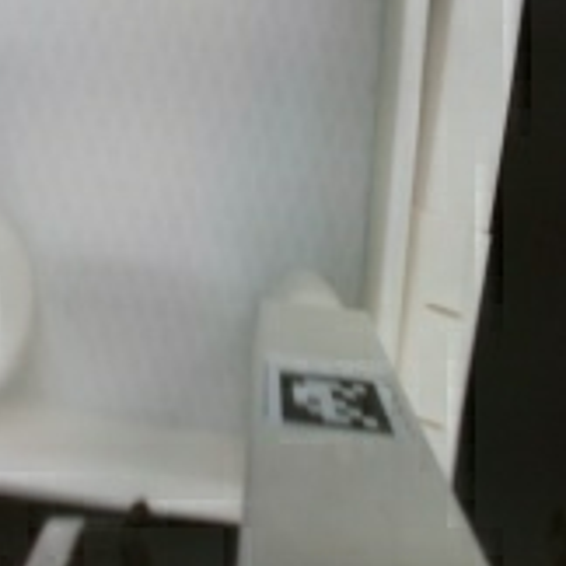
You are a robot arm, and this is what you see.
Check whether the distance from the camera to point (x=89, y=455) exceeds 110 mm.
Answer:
Yes.
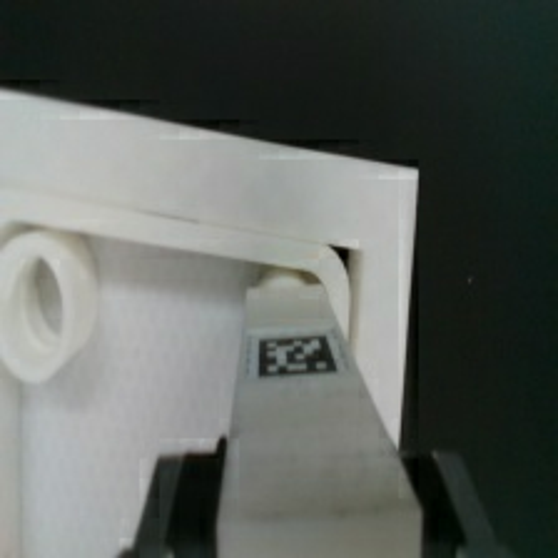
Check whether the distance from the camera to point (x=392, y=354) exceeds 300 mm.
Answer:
No.
